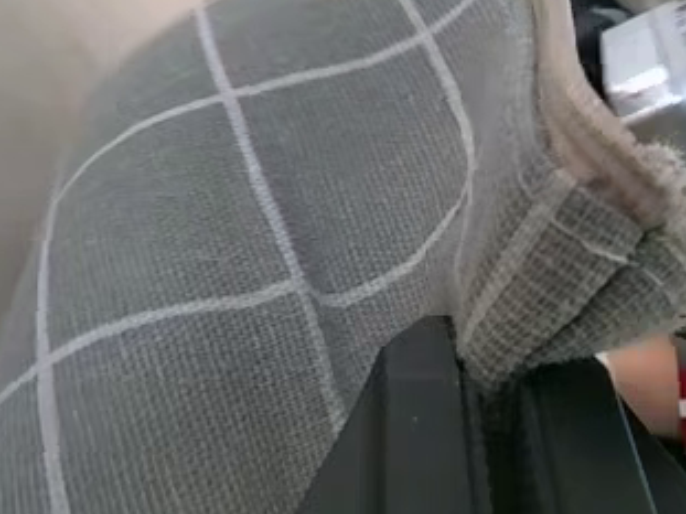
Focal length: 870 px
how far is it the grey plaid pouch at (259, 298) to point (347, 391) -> About 0.019 m.
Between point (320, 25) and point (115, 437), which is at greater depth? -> Point (320, 25).
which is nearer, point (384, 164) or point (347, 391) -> Point (347, 391).
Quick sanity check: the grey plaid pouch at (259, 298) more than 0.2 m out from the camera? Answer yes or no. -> No.
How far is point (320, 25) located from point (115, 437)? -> About 0.079 m.
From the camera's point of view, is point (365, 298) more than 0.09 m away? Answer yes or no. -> Yes.
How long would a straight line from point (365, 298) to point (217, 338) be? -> About 0.020 m.
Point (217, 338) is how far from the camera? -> About 0.113 m.
